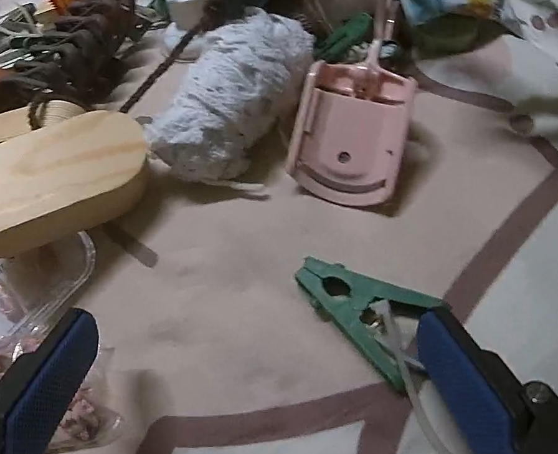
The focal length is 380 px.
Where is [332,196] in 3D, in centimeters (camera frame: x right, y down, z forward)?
(2.0, -1.1, 14.4)

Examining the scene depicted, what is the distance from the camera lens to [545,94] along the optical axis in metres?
0.150

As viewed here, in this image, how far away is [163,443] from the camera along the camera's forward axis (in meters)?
0.112

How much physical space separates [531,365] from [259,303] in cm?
9.9

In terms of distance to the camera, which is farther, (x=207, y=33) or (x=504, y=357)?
(x=207, y=33)

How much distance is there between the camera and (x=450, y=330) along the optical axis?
95mm

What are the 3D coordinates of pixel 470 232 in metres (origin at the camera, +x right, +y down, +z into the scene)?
(0.070, 0.003, 0.128)

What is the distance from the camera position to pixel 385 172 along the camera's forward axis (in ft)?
0.440

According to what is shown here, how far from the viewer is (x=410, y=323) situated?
0.118 m

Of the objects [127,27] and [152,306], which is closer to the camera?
[152,306]

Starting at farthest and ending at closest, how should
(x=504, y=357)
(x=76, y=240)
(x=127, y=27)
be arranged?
(x=127, y=27), (x=76, y=240), (x=504, y=357)

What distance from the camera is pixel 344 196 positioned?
0.466 ft

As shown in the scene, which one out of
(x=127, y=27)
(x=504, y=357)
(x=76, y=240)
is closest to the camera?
(x=504, y=357)

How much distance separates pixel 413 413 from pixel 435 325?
31 millimetres

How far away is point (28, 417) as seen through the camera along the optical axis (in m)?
0.064

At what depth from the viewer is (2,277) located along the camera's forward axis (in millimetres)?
144

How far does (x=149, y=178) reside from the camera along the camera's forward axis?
6.45 inches

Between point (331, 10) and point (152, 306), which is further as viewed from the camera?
point (331, 10)

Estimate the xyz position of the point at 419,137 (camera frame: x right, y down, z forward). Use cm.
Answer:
(6.0, -3.7, 15.1)

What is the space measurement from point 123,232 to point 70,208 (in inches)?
1.17

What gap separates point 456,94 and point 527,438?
152mm

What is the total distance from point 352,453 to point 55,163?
0.484 feet

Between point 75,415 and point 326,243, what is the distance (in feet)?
0.367
